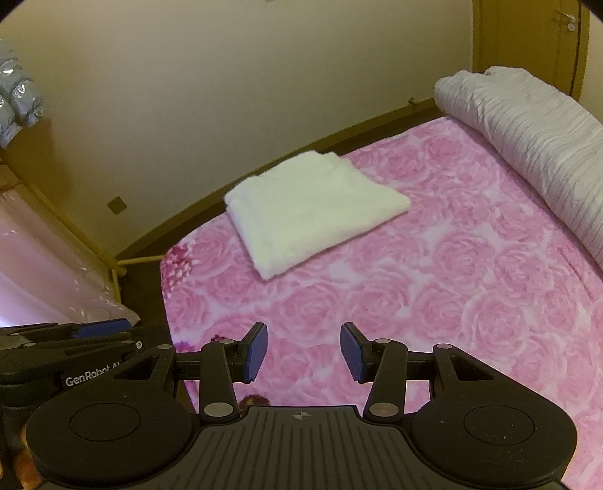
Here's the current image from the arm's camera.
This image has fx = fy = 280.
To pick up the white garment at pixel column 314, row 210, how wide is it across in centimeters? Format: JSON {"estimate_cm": 28.4}
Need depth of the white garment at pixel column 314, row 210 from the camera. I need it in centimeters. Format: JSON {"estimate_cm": 51.9}
